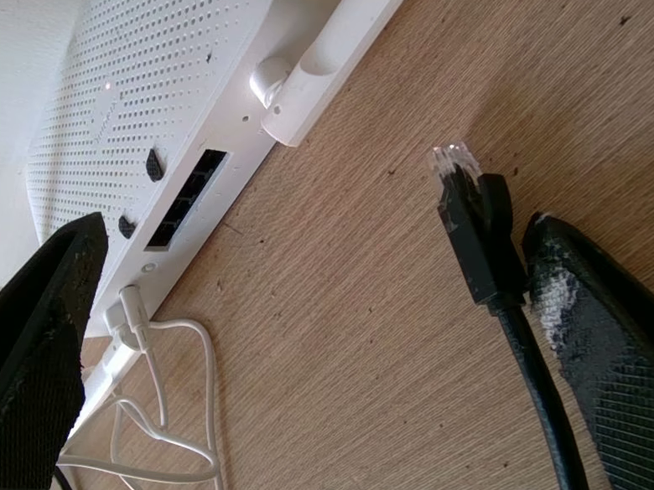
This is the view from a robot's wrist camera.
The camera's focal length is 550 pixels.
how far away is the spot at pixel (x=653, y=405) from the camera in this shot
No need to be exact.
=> Close to 3 inches.
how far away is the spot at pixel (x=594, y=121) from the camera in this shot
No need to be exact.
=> Close to 5 inches.
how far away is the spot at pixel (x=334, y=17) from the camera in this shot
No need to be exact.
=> Close to 5 inches.
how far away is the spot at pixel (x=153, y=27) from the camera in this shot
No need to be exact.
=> Close to 7 inches.
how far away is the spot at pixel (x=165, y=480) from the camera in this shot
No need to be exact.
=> Close to 9 inches.
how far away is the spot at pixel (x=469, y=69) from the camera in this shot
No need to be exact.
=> Close to 5 inches.
